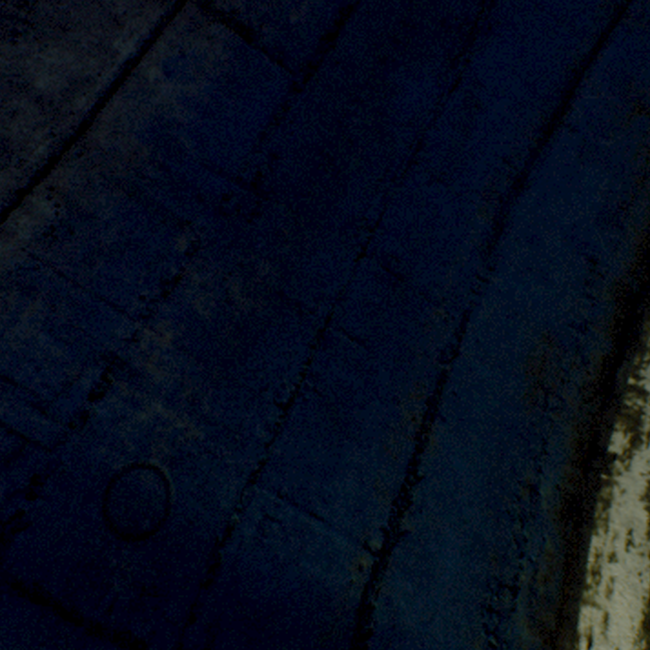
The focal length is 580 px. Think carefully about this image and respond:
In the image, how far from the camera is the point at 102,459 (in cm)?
97

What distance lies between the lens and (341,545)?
1.14 m

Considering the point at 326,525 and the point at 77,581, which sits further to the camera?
the point at 326,525

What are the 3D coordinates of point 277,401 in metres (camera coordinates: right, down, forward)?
(-0.10, 0.16, 1.19)

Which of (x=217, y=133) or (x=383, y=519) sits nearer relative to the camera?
(x=383, y=519)

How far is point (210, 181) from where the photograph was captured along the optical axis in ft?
4.32

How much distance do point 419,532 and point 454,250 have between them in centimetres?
71

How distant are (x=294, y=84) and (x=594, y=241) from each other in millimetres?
928

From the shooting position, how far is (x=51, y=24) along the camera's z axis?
1.26 m

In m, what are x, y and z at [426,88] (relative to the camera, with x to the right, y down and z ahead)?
(0.25, -0.61, 1.64)

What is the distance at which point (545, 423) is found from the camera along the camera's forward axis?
1.53 metres

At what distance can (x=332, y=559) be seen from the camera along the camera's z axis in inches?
43.8

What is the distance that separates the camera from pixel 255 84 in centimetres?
144

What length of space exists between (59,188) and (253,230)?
43cm

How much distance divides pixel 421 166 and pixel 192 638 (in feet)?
4.05

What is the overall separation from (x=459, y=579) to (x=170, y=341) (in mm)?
778

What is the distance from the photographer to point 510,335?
5.12 ft

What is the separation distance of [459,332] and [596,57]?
938mm

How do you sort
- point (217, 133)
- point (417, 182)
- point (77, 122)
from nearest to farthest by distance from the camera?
point (77, 122)
point (217, 133)
point (417, 182)

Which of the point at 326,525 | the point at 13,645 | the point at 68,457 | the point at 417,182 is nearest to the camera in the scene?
the point at 13,645

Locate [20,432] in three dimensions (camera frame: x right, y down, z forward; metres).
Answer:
(-0.52, 0.18, 0.92)

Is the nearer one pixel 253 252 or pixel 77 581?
pixel 77 581

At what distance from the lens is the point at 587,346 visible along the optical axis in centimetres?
166
